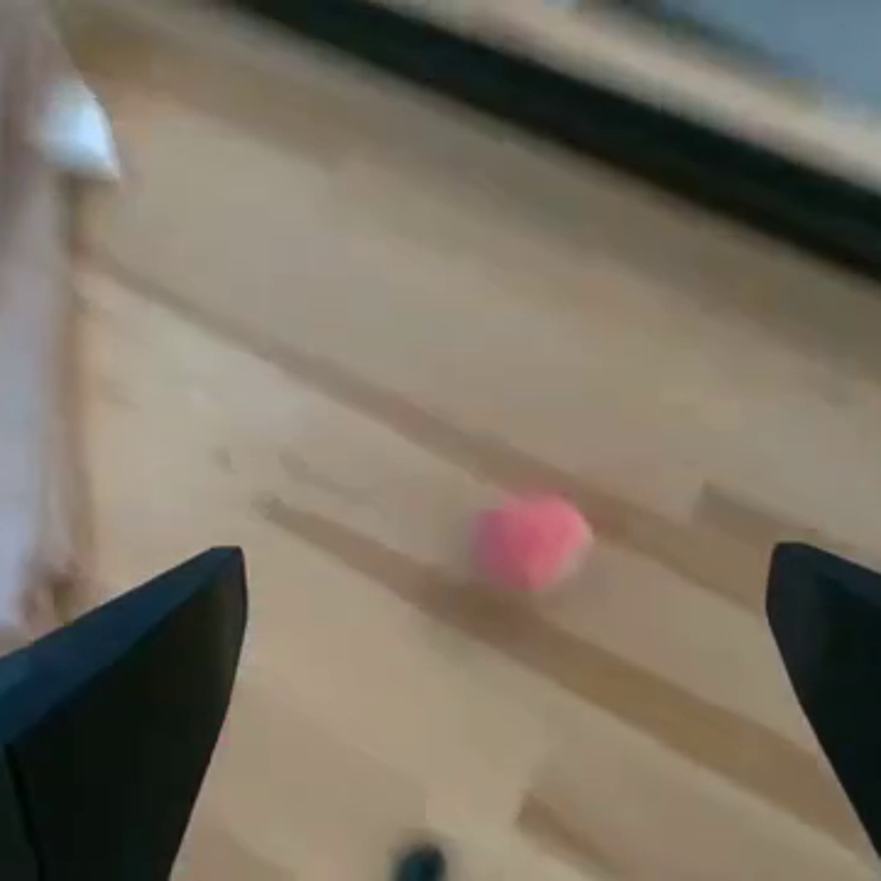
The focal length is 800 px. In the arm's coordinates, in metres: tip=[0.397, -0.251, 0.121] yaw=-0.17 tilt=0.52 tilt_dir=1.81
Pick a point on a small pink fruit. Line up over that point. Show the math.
Small pink fruit: at (529, 539)
Spot straight below the gripper: (576, 558)
Offset right in the image: about -0.013 m
Offset up in the image: about 0.005 m
Image right, in the arm's axes = (cos(yaw), sin(yaw)) = (cos(-0.17), sin(-0.17)) = (0.986, -0.169)
Image up, in the arm's axes = (-sin(yaw), cos(yaw)) = (0.169, 0.986)
Move = offset right * image right + offset up * image up = -0.013 * (0.986, -0.169) + 0.005 * (0.169, 0.986) = (-0.012, 0.007) m
Target = tip + move = (0.397, -0.251) + (-0.012, 0.007) = (0.385, -0.244) m
Distance to move = sqrt((-0.012)^2 + 0.007^2) = 0.014 m
Lined up before moving (within 0.02 m)? 0.014 < 0.02, so yes
